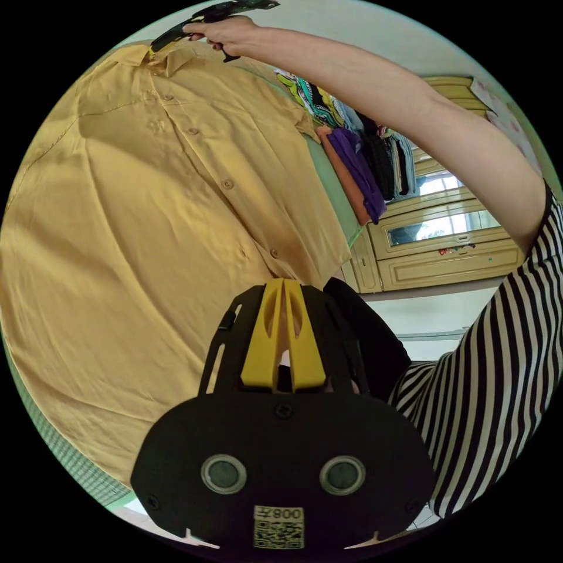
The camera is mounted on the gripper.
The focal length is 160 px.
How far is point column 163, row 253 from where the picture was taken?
In camera coordinates, point column 163, row 253 has a depth of 120 millimetres.
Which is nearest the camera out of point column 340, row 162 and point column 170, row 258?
Out of point column 340, row 162 and point column 170, row 258, closest to the camera is point column 170, row 258.
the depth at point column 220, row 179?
Along the camera's viewing axis, point column 220, row 179 is 163 millimetres out.
